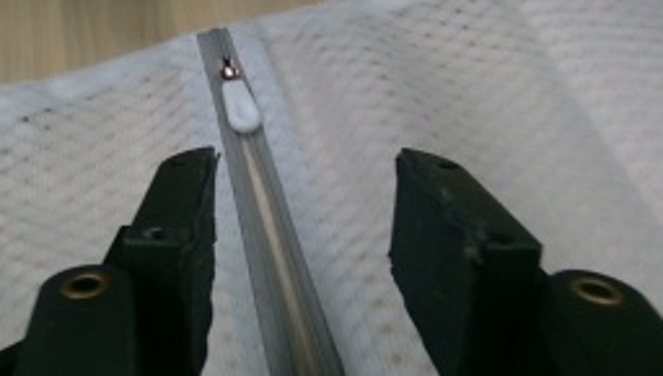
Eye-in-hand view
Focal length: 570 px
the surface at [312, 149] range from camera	17.5 centimeters
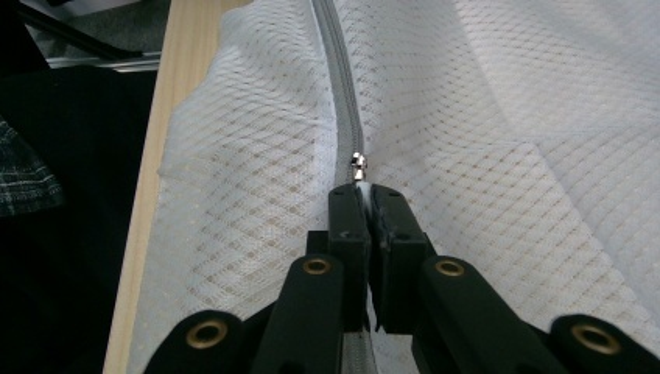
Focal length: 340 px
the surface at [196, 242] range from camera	11.8 centimeters
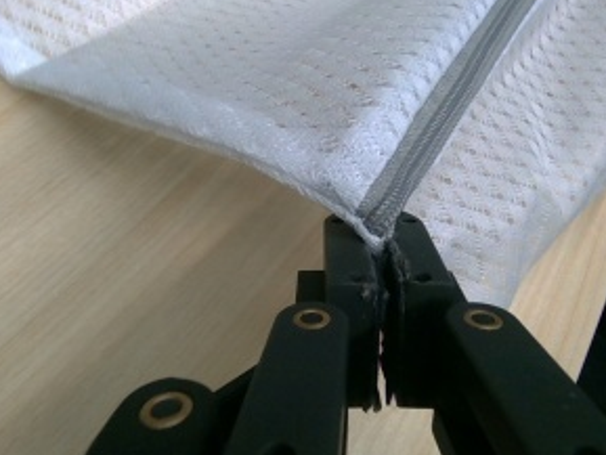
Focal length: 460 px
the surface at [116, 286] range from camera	12.7 centimeters
